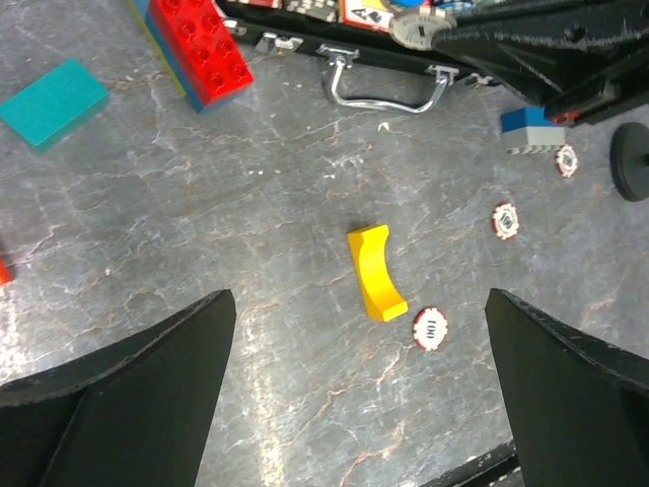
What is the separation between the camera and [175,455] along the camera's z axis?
0.344ft

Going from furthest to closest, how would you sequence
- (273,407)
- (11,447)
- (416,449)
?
(416,449)
(273,407)
(11,447)

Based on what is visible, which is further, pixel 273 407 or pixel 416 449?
pixel 416 449

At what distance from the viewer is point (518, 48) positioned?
232 millimetres

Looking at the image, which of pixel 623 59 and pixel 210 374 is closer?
pixel 210 374

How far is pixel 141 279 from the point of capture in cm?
29.7

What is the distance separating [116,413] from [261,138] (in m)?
0.277

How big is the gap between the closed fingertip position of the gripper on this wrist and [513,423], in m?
0.060

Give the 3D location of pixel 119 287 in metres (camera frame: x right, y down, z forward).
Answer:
(-0.130, 0.028, 0.291)

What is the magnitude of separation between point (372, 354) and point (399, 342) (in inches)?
1.14

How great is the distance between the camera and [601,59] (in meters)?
0.206

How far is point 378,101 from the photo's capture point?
373 millimetres

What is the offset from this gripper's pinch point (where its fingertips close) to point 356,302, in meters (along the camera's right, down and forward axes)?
(0.015, 0.031, 0.221)

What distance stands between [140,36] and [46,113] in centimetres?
8.5

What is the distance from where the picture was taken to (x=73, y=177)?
28.2cm

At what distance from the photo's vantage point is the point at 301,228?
34.9 centimetres

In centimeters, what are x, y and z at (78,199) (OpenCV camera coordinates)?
(-14.9, -2.7, 28.2)

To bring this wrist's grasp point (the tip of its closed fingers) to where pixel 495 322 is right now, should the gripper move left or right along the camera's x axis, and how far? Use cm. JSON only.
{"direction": "right", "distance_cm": 4.2}

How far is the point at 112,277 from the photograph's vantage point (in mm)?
290

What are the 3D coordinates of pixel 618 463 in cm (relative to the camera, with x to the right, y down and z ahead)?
(4.9, 3.7, 6.9)

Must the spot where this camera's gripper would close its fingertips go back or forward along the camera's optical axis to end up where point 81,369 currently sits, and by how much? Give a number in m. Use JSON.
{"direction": "back", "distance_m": 0.062}

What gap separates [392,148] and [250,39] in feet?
0.486

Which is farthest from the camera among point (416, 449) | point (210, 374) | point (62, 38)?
point (416, 449)

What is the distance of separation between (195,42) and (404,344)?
0.938ft

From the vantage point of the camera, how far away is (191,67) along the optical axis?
27.2cm

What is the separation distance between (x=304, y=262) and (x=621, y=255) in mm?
472

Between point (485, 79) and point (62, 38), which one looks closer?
point (62, 38)
